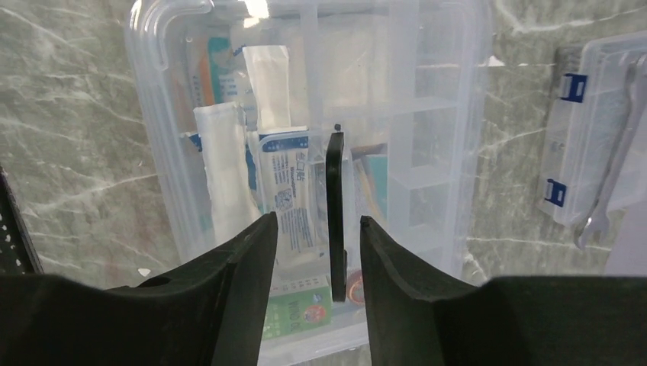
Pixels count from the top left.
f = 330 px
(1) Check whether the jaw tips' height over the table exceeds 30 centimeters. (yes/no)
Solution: No.
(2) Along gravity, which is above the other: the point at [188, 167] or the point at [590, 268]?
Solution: The point at [188, 167] is higher.
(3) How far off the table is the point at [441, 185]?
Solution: It's 12.8 centimeters up.
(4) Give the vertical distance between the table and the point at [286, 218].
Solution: It's 12.2 centimeters up.
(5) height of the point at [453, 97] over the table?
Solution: It's 12.9 centimeters up.
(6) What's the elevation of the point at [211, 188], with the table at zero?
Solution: Its height is 12.3 centimeters.
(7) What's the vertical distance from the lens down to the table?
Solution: The camera is at 28.3 centimeters.
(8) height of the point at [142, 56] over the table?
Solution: Its height is 12.9 centimeters.
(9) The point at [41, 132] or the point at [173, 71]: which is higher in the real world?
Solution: The point at [173, 71] is higher.
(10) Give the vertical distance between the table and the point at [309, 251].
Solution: Its height is 12.3 centimeters.
